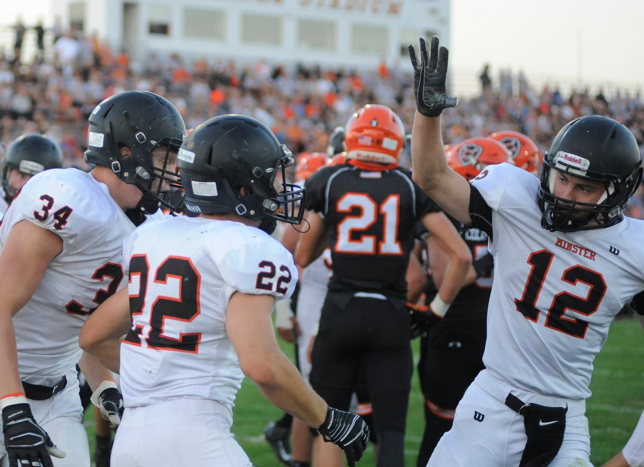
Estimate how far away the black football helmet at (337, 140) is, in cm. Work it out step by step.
Opposite edges: (336, 127), (336, 154)
Real span ≈ 22.6 cm
Span in pixels = 154 - 127 = 27 px
Focal length ≈ 1550 px
Distance = focal length · real span / span in pixels = 1550 · 22.6 / 27 = 1297.4 cm
